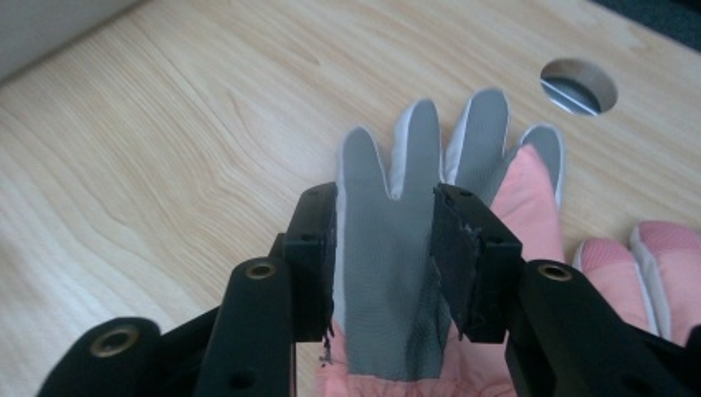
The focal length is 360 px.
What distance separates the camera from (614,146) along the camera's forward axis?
0.717 feet

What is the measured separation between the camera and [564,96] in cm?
23.6

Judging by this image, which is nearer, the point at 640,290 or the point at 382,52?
the point at 640,290

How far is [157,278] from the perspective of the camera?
0.586ft

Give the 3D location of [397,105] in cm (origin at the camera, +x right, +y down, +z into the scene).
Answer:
(3.0, -5.9, 22.9)

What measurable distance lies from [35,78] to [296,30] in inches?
6.87

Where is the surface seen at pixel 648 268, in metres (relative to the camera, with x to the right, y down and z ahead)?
(0.150, 0.035, 0.179)

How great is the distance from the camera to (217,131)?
0.716ft

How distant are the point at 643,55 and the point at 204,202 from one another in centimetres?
31.2

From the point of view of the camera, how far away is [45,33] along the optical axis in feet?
0.756

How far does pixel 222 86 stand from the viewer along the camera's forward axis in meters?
0.233

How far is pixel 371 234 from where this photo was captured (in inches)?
6.19

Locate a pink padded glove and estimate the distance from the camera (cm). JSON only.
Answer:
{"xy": [414, 273], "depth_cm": 14.8}

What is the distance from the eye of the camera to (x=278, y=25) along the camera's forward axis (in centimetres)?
26.0

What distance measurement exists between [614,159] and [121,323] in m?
0.254

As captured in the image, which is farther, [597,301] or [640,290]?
[640,290]

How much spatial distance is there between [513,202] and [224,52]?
0.209 meters

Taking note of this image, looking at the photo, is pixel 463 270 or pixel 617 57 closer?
pixel 463 270
